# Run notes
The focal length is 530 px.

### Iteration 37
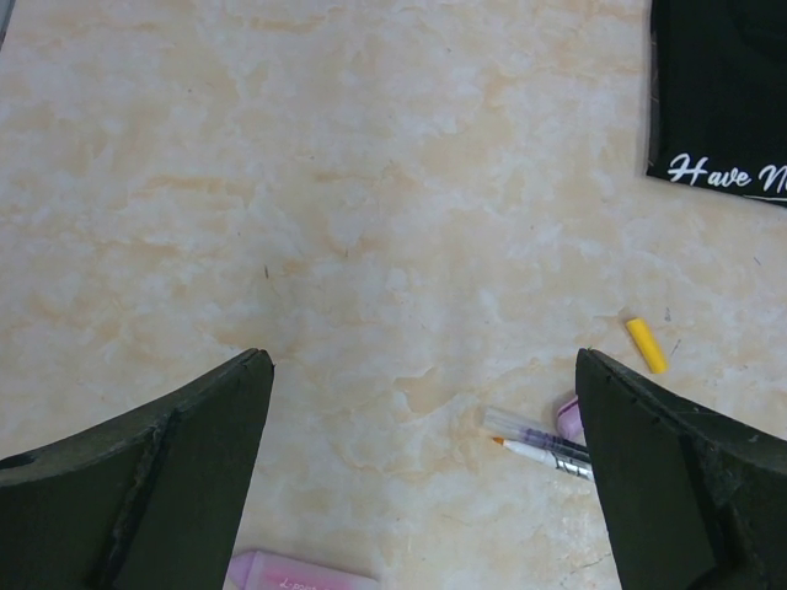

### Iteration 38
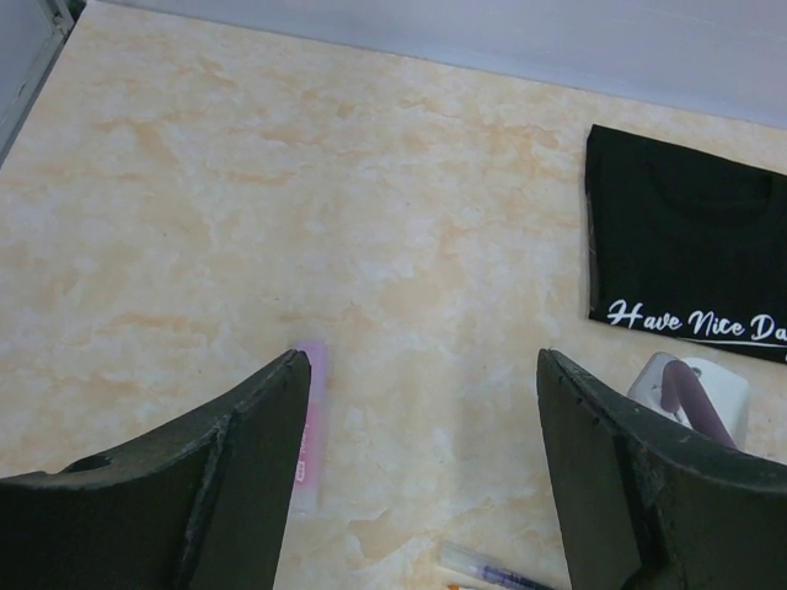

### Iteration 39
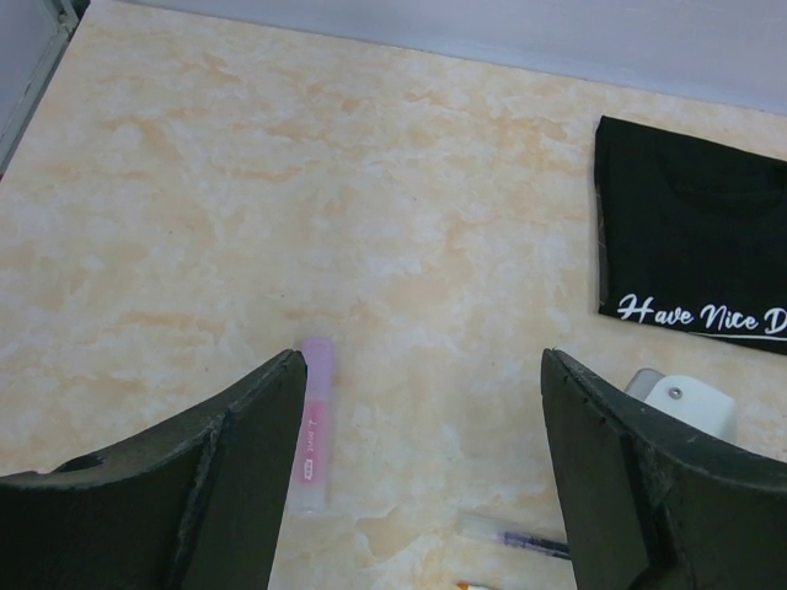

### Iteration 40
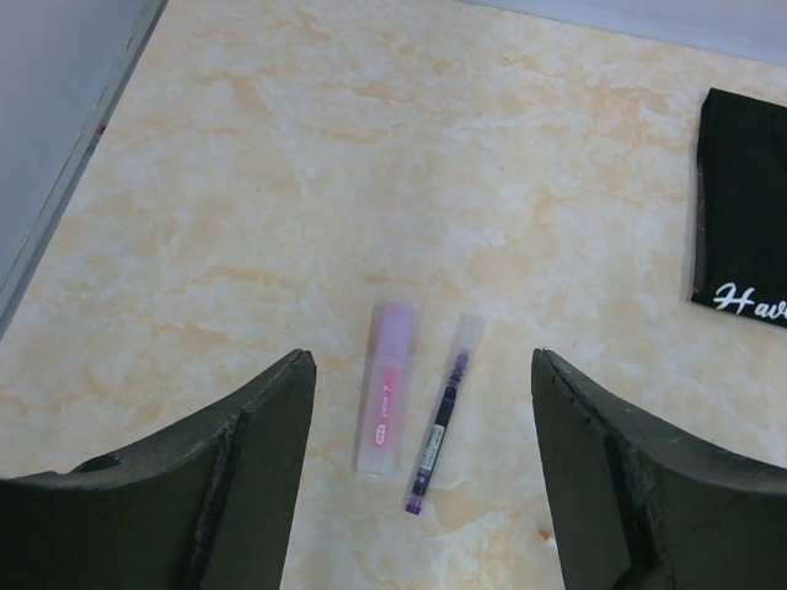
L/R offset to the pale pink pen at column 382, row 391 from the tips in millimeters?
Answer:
26 millimeters left
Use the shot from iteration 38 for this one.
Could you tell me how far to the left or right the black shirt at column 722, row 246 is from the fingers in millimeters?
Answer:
272 millimeters right
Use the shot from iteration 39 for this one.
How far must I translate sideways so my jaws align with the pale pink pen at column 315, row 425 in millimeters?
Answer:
73 millimeters left
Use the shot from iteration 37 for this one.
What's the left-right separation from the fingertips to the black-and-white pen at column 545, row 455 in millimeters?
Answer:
81 millimeters right
